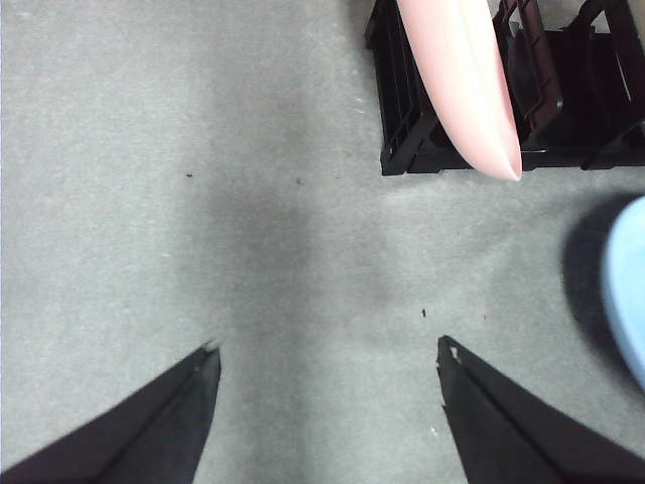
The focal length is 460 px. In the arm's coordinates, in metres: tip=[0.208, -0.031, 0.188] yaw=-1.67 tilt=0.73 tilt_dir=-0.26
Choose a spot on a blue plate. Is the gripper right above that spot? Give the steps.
Blue plate: at (630, 292)
Going straight down, the gripper lands at: (294, 390)
Gap right in the picture ≈ 0.239 m
Gap up in the picture ≈ 0.066 m
Picture right, in the arm's axes = (cos(yaw), sin(yaw)) = (cos(-1.67), sin(-1.67)) = (-0.099, -0.995)
Picture up, in the arm's axes = (-sin(yaw), cos(yaw)) = (0.995, -0.099)
Move = gap right × picture right + gap up × picture up = 0.239 × (-0.099, -0.995) + 0.066 × (0.995, -0.099) = (0.042, -0.244) m
New position = tip + move = (0.208, -0.031) + (0.042, -0.244) = (0.250, -0.275) m
Distance to move = √(0.042² + (-0.244)²) = 0.248 m
Lined up (within 0.02 m)? 0.248 ≥ 0.02, so no
